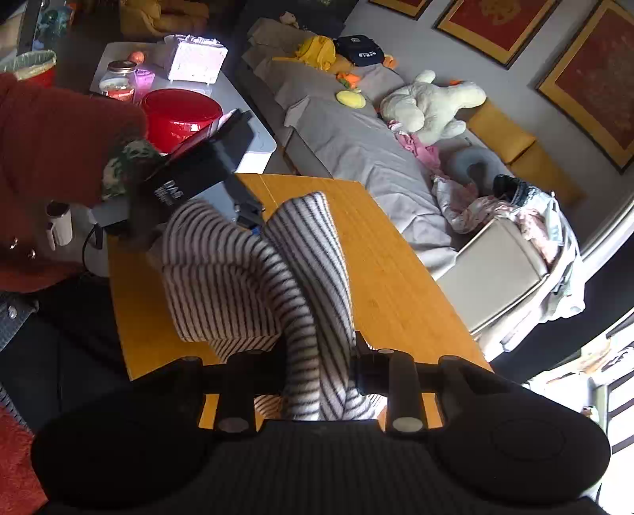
1. Do you see a plush toy anywhere?
Yes.
2. Where in the image do you see any table, and how far from the camera (in meters)?
(396,277), 0.51 metres
3. distance camera point (390,487)
I need it in meters.
0.04
